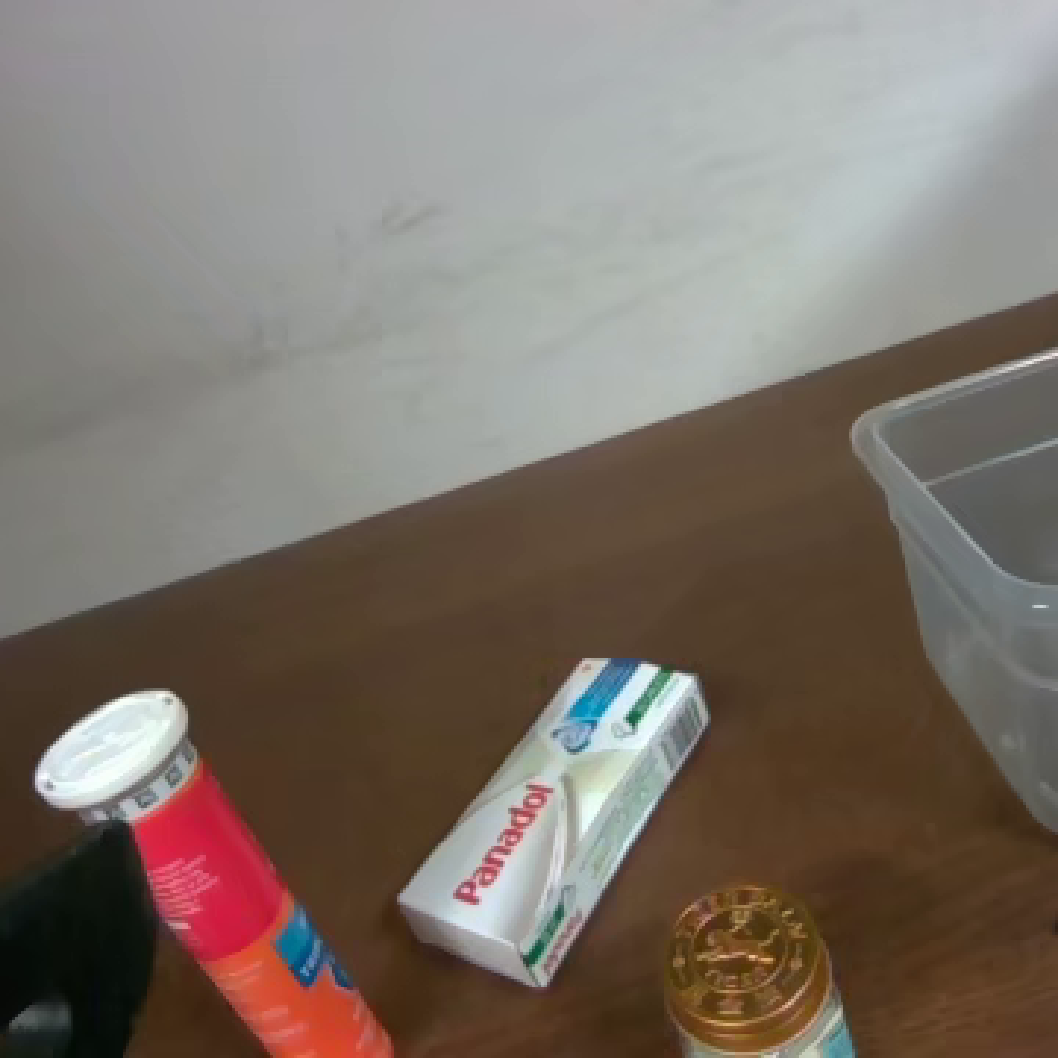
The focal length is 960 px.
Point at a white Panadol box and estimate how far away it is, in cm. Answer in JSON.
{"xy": [504, 894], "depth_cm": 28.7}
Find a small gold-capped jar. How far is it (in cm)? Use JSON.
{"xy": [750, 988], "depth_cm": 20.8}
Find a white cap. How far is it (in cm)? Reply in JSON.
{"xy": [110, 750], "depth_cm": 20.1}
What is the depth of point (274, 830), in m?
0.385
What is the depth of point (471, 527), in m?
0.570
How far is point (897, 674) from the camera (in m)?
0.360
